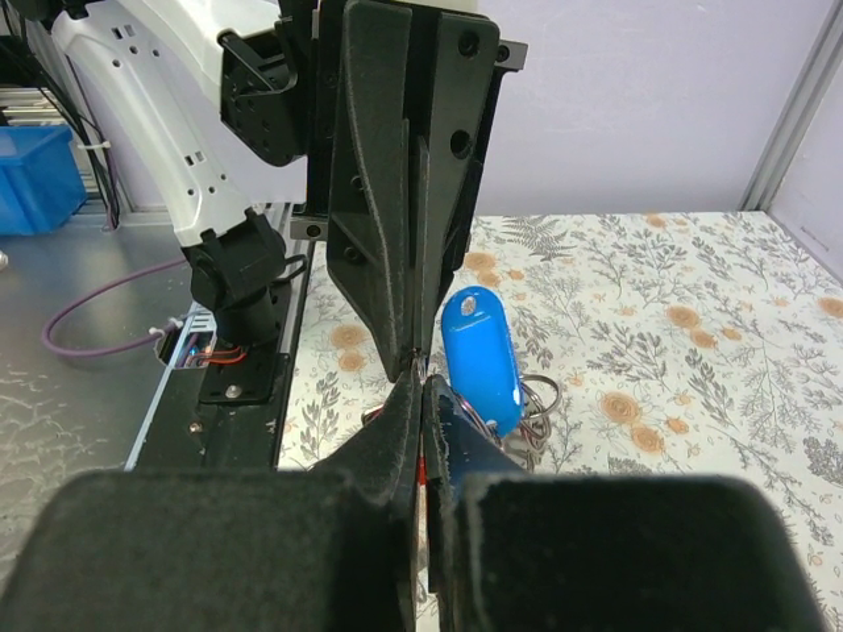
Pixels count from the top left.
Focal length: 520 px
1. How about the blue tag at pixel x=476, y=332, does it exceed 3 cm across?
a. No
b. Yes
a
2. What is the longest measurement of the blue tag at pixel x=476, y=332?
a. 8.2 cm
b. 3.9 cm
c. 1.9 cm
b
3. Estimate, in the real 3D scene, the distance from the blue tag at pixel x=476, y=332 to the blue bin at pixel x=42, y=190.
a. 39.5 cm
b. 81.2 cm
b
